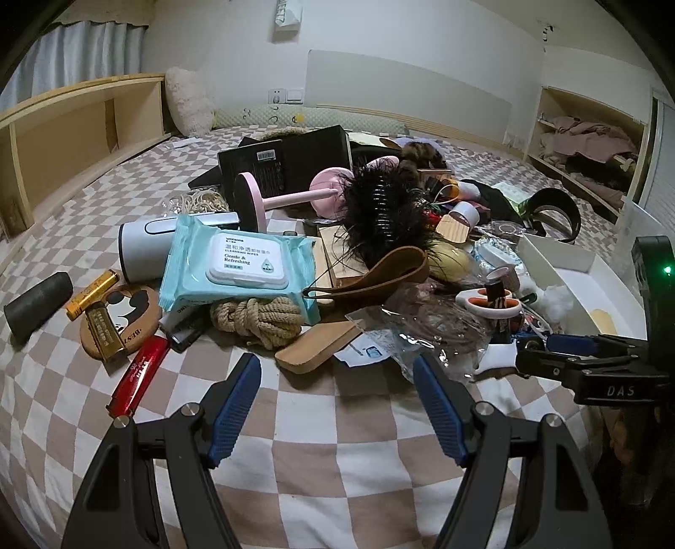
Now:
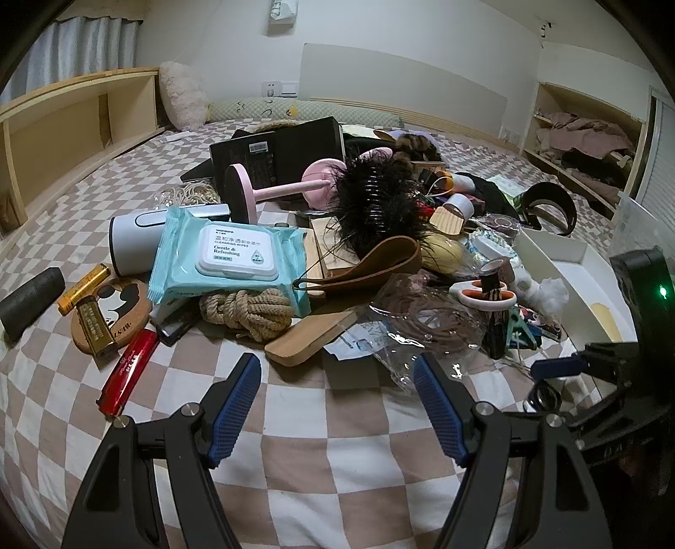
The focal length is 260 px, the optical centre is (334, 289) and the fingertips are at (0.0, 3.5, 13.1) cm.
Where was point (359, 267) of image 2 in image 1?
[368, 277]
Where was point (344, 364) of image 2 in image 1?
[354, 371]
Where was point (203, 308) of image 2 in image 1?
[214, 315]
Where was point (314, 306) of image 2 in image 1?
[324, 314]
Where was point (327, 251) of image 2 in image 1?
[336, 260]
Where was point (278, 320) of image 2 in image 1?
[288, 328]
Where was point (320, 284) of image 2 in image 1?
[329, 293]
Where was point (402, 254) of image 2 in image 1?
[410, 263]
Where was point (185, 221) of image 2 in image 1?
[195, 229]
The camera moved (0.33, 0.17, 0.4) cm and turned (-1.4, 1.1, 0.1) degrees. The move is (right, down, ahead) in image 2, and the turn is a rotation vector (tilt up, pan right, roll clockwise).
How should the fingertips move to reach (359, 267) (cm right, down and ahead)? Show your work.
Match in image 1: (368, 277)
Lens distortion: small
With the camera's turn undone = (368, 277) rotated by (1.4, -1.1, -0.1) degrees = (363, 271)
Disparity in x = 363 − 359 = 4 px, too small to triangulate
Depth ≈ 18.9 cm
Right of the camera = (x − centre x) × depth ÷ focal length = (359 − 334) × 18.9 ÷ 260 = 1.8 cm
Down from the camera = (y − centre y) × depth ÷ focal length = (267 − 289) × 18.9 ÷ 260 = -1.6 cm
From the fingertips = (right, down, depth) − fingertips = (1.8, -1.6, 18.9) − (0.0, 3.5, 13.1) = (1.8, -5.1, 5.8) cm
Would closing now pinch that exact spot? no
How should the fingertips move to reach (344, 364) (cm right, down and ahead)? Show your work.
Match in image 1: (354, 371)
Lens distortion: small
With the camera's turn undone = (354, 371) rotated by (1.4, -1.1, -0.1) degrees = (349, 364)
Disparity in x = 349 − 344 = 5 px, too small to triangulate
Depth ≈ 18.5 cm
Right of the camera ≈ 0.7 cm
Down from the camera ≈ 5.5 cm
From the fingertips = (right, down, depth) − fingertips = (0.7, 5.5, 18.5) − (0.0, 3.5, 13.1) = (0.7, 2.0, 5.4) cm
Would closing now pinch that exact spot? no
